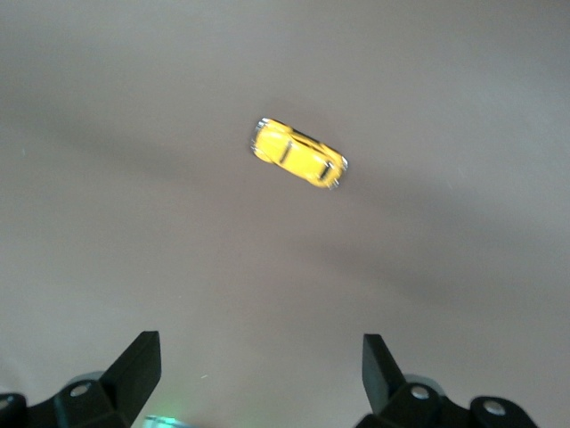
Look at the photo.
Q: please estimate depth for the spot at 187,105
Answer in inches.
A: That's 15.9 in.
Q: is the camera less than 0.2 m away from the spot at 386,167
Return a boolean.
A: False
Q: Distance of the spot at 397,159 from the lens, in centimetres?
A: Roughly 40.8 cm from the viewpoint.
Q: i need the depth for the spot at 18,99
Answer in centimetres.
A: Maybe 41.3 cm.
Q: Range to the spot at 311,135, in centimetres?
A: That's 40.6 cm.
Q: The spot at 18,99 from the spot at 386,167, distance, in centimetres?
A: About 45.2 cm.
